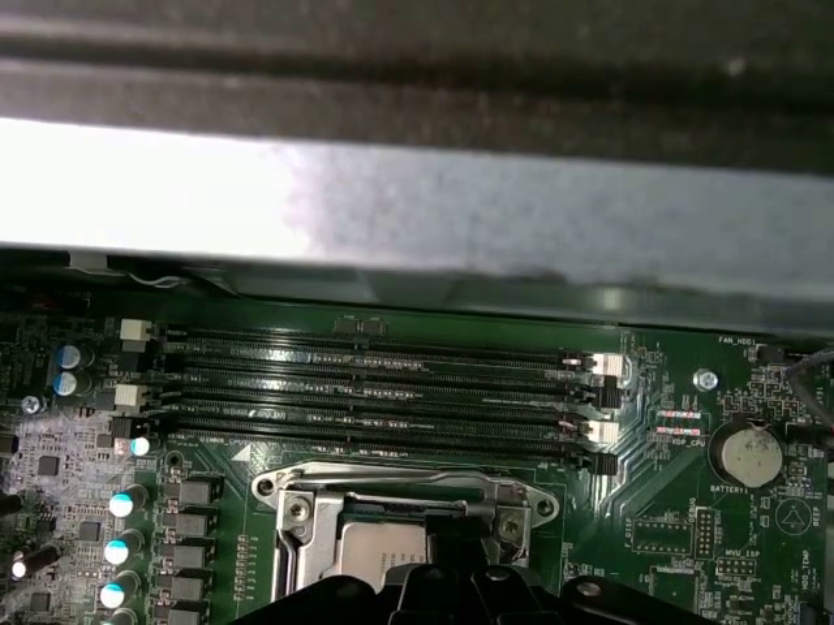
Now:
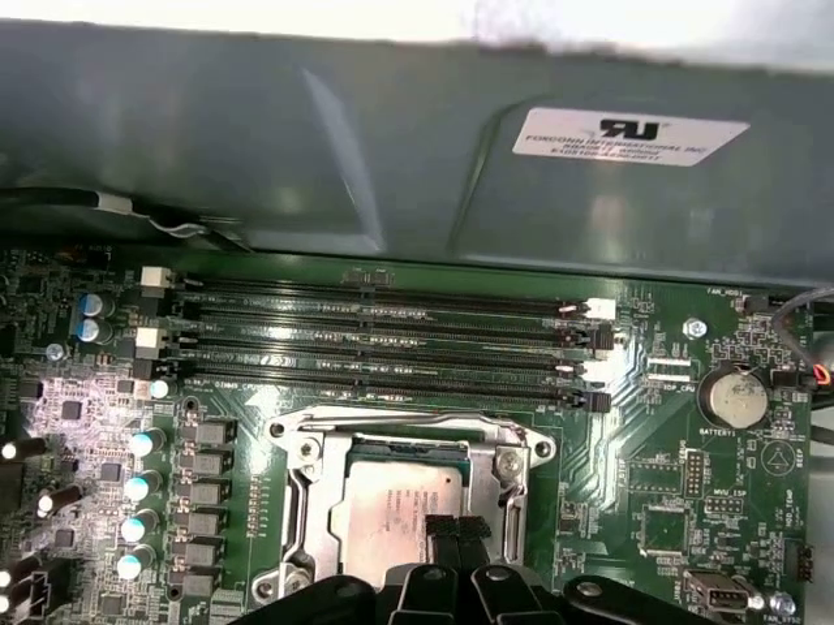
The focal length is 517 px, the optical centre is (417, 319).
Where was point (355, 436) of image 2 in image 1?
[347, 495]
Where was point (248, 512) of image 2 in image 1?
[235, 574]
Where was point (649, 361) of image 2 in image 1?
[657, 414]
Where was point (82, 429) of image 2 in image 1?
[60, 485]
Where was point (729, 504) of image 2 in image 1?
[741, 565]
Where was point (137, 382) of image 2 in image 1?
[117, 439]
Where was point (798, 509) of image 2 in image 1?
[814, 571]
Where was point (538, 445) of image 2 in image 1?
[541, 504]
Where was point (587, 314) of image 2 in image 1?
[592, 369]
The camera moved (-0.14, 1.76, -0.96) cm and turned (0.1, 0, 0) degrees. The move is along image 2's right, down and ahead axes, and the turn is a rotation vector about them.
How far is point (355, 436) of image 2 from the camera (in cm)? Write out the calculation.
In image 1: (347, 495)
Lens distortion: small
With the camera's turn undone = (347, 495) rotated by (-0.1, 0, 0) degrees = (347, 496)
Shift in y = 496 - 436 = 60 px
Pixels from centre = 496 - 319 = 177 px
Depth = (focal length × move down - pixels from centre × move ahead) / shift = (517 × 1.76 - 177 × (-0.96)) / 60 = (909.92 - (-169.92)) / 60 = 1079.84 / 60 = 18.0 cm
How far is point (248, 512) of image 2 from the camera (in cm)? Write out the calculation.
In image 1: (235, 574)
Lens distortion: small
With the camera's turn undone = (235, 574) rotated by (-0.1, 0, 0) degrees = (235, 575)
Shift in y = 575 - 512 = 63 px
Pixels from centre = 575 - 319 = 256 px
Depth = (focal length × move down - pixels from centre × move ahead) / shift = (517 × 1.76 - 256 × (-0.96)) / 63 = (909.92 - (-245.76)) / 63 = 1155.68 / 63 = 18.3 cm
